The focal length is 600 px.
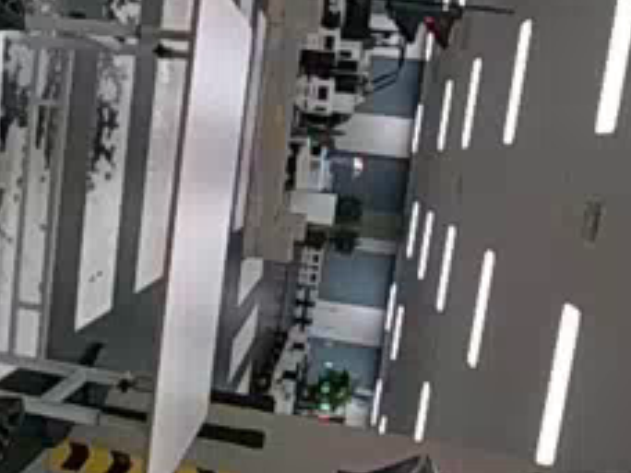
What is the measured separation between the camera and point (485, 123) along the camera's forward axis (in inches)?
293.99

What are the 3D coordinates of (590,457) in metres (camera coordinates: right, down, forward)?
(1.575, 1.277, 3.686)

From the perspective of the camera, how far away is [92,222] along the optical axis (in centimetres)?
252.5

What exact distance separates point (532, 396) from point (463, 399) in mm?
2055

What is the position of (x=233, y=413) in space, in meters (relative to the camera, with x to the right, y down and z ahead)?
(-0.404, 0.863, 2.935)

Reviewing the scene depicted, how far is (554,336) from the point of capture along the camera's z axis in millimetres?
4516

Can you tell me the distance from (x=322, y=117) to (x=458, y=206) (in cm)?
268.2

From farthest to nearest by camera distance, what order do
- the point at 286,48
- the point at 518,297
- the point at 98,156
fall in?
the point at 286,48
the point at 518,297
the point at 98,156

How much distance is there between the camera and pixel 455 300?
782.7cm

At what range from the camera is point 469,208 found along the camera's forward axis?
785.9 centimetres

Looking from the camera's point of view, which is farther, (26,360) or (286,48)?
(286,48)

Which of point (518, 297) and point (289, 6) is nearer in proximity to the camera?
point (518, 297)

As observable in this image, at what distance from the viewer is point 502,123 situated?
682.3cm

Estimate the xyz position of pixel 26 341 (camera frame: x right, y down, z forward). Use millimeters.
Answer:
(-953, 348, 1898)

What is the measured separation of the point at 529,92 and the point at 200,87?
526.9 cm

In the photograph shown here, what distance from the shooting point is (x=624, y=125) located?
3.877 m

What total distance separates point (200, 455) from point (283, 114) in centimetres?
502.5

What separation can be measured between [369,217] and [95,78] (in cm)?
1078.4

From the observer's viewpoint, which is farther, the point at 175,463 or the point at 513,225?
the point at 513,225

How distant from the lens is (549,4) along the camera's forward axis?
18.614ft

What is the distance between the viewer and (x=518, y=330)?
5.279 metres

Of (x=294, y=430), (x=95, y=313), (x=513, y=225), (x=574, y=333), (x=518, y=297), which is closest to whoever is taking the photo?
(x=95, y=313)

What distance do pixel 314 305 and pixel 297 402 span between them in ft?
9.196
